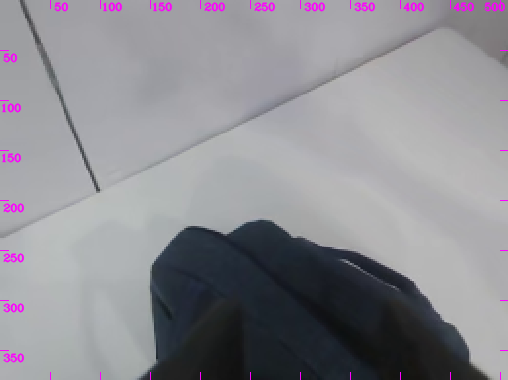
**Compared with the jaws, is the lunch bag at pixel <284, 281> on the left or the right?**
left

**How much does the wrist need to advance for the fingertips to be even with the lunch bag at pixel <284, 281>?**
6.9 inches

